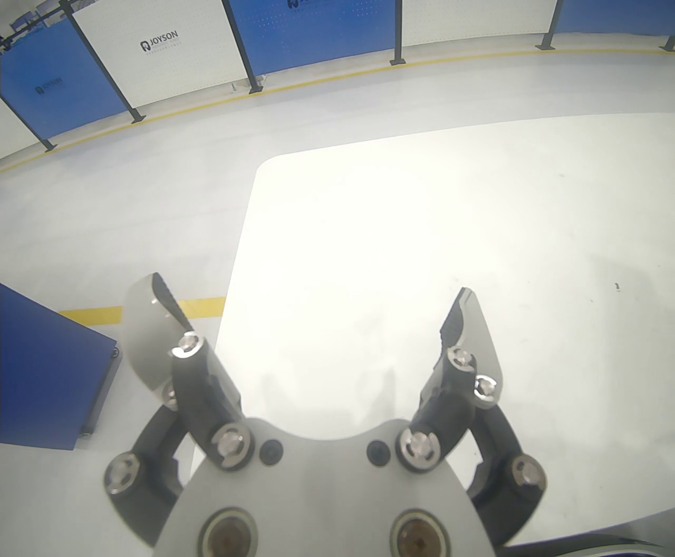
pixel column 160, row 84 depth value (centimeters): 270.3
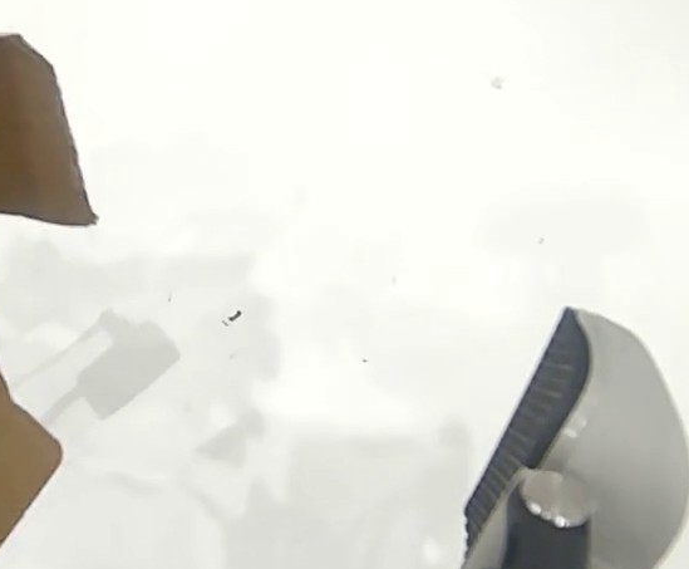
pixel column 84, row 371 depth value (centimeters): 33.4
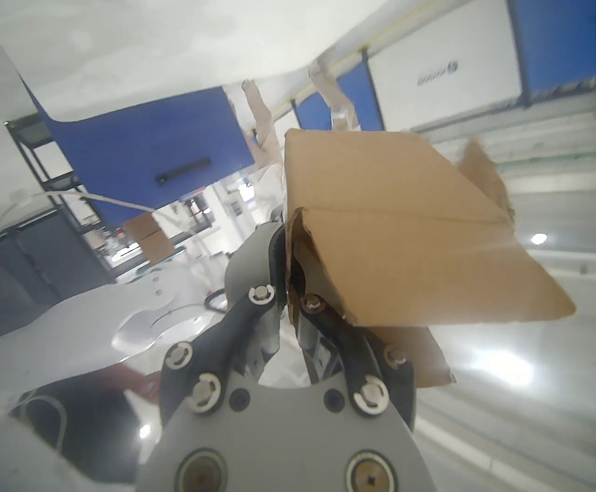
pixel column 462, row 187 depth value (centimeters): 11.4
